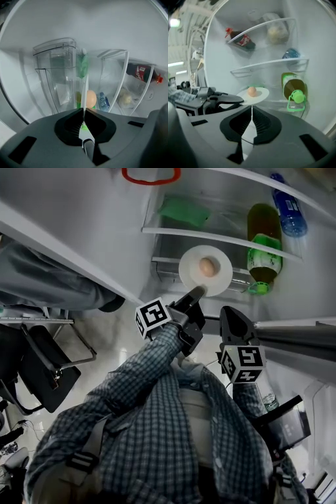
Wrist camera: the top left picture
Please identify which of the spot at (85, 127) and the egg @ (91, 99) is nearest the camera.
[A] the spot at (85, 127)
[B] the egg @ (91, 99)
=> B
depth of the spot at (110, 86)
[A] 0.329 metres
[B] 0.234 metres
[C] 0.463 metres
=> C
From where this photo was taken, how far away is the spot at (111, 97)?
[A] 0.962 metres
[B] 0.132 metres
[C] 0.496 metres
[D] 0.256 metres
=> C
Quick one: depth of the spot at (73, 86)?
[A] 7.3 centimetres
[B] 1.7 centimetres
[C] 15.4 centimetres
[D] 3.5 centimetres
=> C
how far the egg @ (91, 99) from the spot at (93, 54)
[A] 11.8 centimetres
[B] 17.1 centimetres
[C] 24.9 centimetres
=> C
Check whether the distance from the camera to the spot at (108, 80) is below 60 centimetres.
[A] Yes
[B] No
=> A
